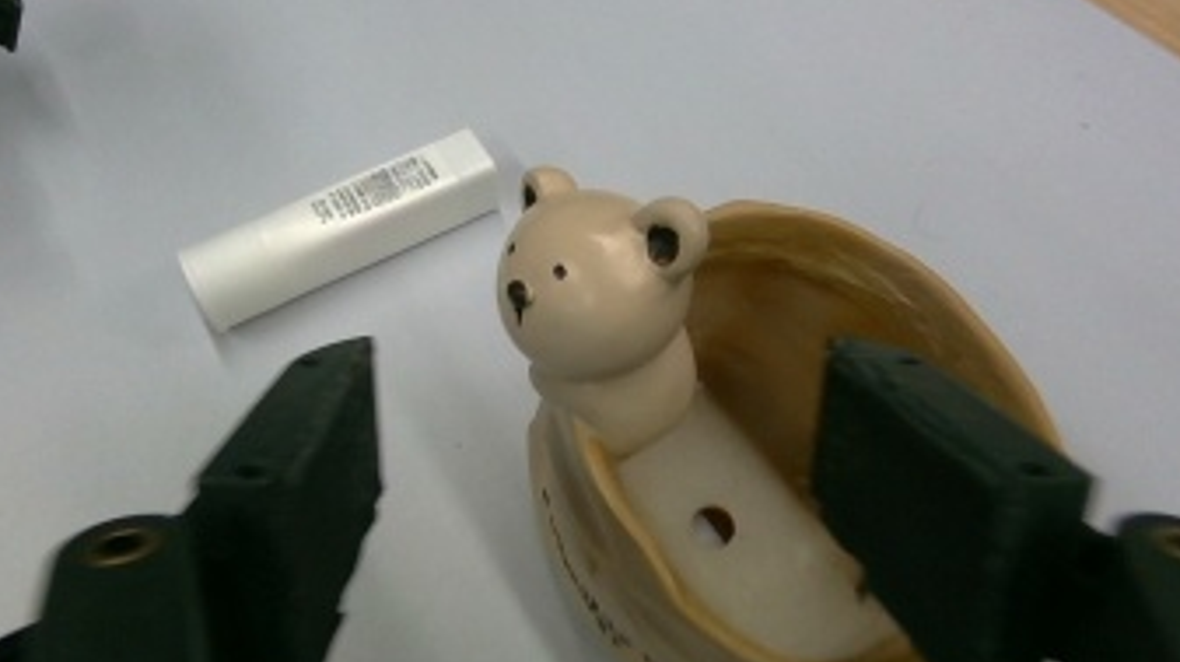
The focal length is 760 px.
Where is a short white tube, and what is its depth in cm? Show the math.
Position in the image: (404, 201)
Opposite edges: (194, 295), (490, 160)
Size in the image = sqrt((490 - 194)^2 + (295 - 160)^2) = 325 px
Actual size: about 8.7 cm
Distance from the camera = focal length * actual size / size in the image = 760 * 8.7 / 325 = 20.3 cm
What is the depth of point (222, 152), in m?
0.249
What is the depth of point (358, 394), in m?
0.090
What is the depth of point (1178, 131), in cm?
23.2
